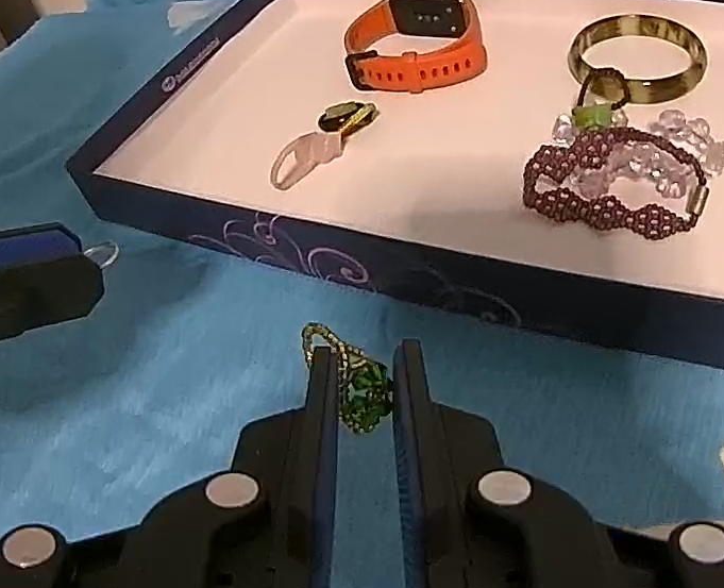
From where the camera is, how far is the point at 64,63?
42.0cm

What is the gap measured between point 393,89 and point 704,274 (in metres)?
0.163

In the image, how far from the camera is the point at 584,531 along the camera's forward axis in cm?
7.4

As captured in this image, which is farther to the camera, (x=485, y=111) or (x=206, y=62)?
(x=206, y=62)

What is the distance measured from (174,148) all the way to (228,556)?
255 mm

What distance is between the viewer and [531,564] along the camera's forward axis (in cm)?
7.0

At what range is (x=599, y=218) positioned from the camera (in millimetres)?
208

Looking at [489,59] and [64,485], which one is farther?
[489,59]

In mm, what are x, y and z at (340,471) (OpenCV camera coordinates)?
(-6, 50, 179)

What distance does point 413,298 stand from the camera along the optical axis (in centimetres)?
20.6

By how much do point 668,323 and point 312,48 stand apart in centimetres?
24.7

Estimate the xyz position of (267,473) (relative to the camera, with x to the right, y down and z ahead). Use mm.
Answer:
(-13, 26, 91)

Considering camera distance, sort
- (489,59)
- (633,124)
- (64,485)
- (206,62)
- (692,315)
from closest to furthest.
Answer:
1. (692,315)
2. (64,485)
3. (633,124)
4. (489,59)
5. (206,62)

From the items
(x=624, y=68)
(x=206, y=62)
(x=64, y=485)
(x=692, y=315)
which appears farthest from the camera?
(x=206, y=62)

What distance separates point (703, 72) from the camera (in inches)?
9.21

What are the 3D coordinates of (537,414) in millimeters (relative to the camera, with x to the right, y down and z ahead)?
(48, 34, 174)

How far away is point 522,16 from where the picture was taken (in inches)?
11.69

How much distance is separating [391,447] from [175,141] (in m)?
0.194

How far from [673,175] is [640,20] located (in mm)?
106

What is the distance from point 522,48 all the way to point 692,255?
14.3 cm

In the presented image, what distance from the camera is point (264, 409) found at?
0.652 ft

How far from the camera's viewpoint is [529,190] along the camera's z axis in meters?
0.219

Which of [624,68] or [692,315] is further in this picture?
[624,68]
